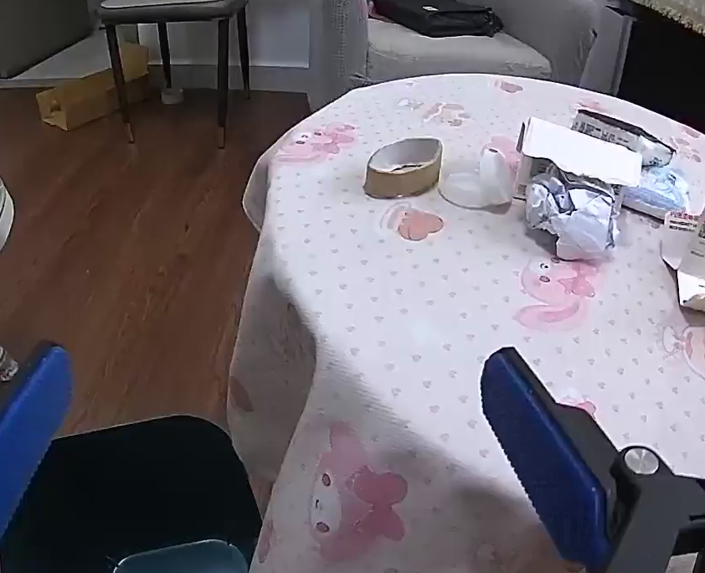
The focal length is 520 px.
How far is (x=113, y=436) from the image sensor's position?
1.385ft

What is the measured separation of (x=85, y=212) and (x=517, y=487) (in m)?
1.214

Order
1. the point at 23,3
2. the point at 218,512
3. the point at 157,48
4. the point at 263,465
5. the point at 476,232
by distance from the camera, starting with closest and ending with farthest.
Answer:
1. the point at 476,232
2. the point at 263,465
3. the point at 218,512
4. the point at 157,48
5. the point at 23,3

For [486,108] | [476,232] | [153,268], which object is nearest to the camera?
[476,232]

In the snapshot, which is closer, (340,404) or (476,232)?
(340,404)

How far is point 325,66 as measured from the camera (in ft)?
3.598

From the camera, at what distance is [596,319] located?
0.772 feet

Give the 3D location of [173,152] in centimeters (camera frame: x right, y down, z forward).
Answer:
(-51.0, -37.8, 137.5)

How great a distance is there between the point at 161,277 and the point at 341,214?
2.607 feet

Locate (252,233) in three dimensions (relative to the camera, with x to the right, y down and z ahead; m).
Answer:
(-0.221, -0.116, 1.120)

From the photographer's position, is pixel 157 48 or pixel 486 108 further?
pixel 157 48

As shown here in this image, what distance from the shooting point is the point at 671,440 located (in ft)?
0.596

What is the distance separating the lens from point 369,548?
0.205 m

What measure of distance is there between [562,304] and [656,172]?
16.0cm

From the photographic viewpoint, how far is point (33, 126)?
1470mm

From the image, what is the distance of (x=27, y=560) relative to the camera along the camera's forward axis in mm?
354

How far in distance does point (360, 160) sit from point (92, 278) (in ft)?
2.696

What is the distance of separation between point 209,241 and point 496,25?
96.5 cm

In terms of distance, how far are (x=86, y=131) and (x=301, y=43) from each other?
2.639 feet

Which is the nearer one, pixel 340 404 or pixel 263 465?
pixel 340 404

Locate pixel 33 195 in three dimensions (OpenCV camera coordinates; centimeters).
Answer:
(-84.1, -21.9, 115.9)

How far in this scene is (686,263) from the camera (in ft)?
0.823

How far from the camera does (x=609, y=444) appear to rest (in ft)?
0.270
